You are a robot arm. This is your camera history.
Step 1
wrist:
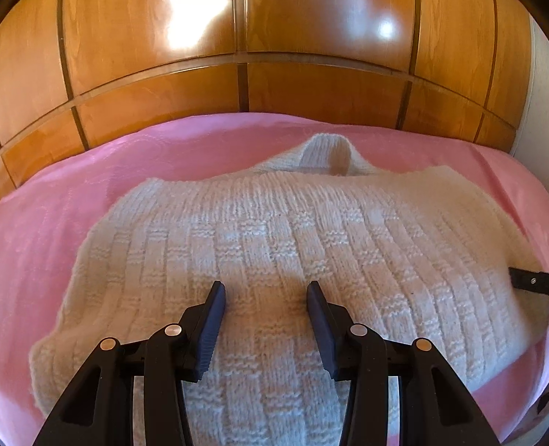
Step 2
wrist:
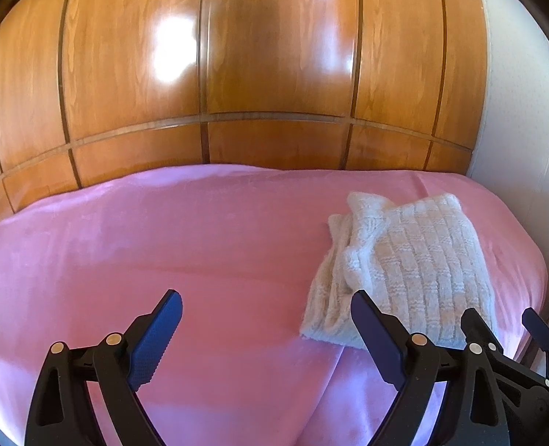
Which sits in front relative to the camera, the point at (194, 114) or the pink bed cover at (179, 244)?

The pink bed cover at (179, 244)

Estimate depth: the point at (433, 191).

470 millimeters

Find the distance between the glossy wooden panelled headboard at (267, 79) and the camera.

416 millimeters

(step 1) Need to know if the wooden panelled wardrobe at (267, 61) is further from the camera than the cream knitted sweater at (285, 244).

Yes

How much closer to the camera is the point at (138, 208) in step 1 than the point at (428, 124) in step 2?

380 millimeters

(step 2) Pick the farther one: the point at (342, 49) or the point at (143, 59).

The point at (342, 49)

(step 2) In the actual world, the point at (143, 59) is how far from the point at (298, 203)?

453 millimeters

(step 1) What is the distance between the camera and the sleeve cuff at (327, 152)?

226 millimeters

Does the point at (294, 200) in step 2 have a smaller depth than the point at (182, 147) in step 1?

No

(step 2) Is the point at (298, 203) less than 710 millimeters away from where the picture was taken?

Yes

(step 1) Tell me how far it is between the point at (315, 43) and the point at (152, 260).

438 millimeters

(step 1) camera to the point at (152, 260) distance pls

133 millimeters

